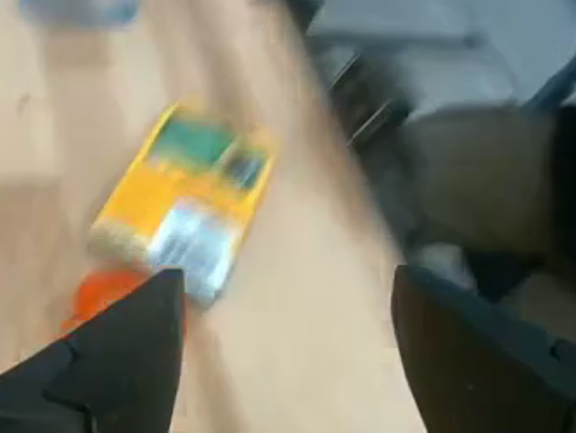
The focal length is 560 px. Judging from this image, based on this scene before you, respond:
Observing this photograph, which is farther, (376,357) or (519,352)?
(376,357)

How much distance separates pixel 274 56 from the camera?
39.9cm

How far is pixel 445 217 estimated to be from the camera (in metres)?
0.808

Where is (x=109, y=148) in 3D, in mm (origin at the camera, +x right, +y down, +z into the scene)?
(-101, -38, 308)

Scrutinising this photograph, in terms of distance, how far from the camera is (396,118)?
0.348 m

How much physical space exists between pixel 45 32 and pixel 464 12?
2.185 m

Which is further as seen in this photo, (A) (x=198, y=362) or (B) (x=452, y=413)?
(A) (x=198, y=362)

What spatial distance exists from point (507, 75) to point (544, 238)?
5.034ft

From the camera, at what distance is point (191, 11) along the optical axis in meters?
0.387

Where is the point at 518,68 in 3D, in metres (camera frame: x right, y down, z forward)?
(0.871, -0.564, 2.172)

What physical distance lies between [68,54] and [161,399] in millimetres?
296

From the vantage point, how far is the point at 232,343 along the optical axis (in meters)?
0.282

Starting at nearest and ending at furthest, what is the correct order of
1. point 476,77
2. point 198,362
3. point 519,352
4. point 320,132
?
point 519,352 → point 198,362 → point 320,132 → point 476,77

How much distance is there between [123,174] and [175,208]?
38 mm

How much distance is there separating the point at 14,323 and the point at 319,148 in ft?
0.697

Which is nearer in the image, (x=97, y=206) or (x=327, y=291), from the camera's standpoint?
(x=97, y=206)

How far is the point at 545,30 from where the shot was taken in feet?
7.910

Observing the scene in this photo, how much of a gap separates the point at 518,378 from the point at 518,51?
2430mm

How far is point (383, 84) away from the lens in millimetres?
344

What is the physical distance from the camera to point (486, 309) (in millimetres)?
88

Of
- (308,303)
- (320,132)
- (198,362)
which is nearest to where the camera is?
(198,362)

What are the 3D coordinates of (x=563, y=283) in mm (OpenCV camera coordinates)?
(347, 84, 738)

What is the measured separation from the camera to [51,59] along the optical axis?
0.320 meters
